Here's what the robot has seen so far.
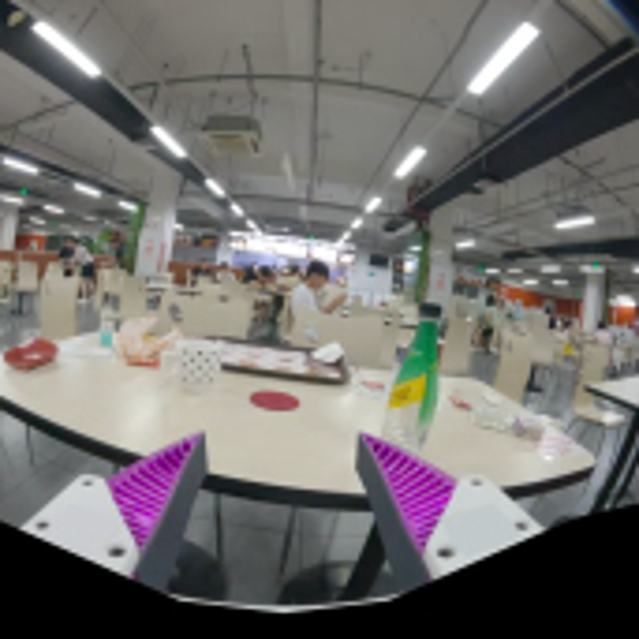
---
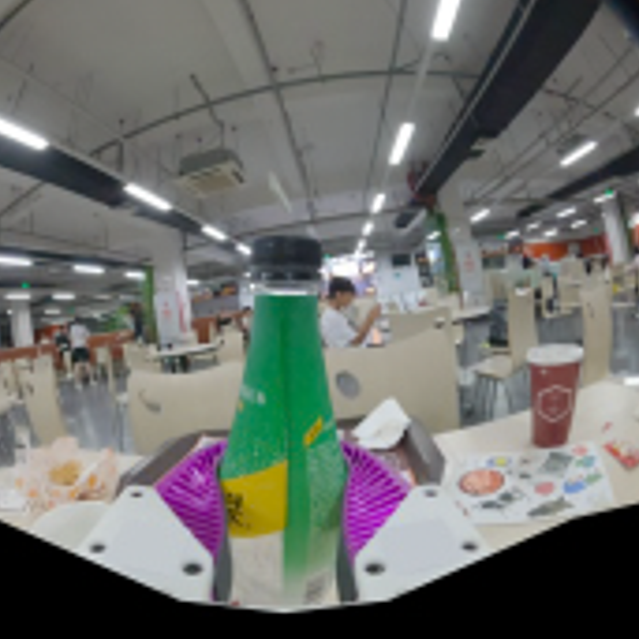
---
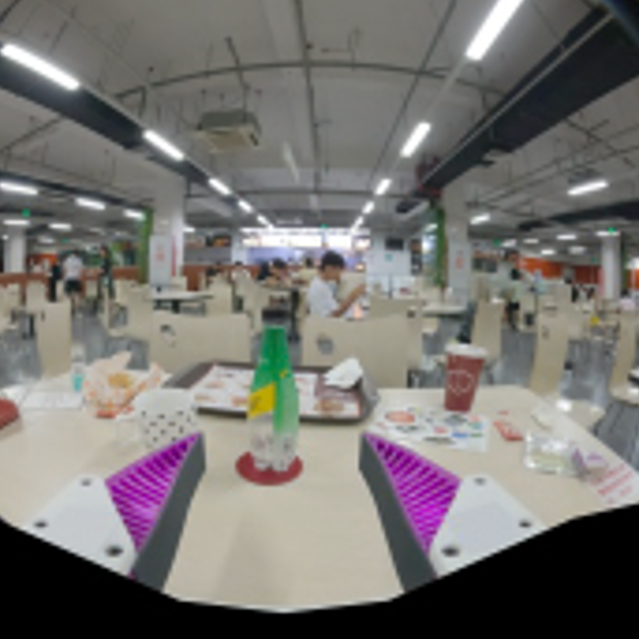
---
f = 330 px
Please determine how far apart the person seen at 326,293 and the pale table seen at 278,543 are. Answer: about 257.5 centimetres
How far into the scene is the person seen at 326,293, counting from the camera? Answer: about 280.0 centimetres
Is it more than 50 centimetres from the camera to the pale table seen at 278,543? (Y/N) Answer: N
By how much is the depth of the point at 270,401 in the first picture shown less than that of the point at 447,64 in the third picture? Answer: 210.1 centimetres
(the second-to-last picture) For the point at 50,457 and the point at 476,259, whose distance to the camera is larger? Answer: the point at 476,259
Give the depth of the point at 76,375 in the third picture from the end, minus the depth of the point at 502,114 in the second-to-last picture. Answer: -247.1 centimetres
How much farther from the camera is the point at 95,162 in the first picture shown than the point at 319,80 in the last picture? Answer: 206.3 centimetres
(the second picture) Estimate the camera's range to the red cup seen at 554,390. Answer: about 32.2 centimetres
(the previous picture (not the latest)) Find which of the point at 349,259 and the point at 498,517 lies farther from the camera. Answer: the point at 349,259
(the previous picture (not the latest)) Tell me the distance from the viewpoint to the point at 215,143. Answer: about 411.8 centimetres
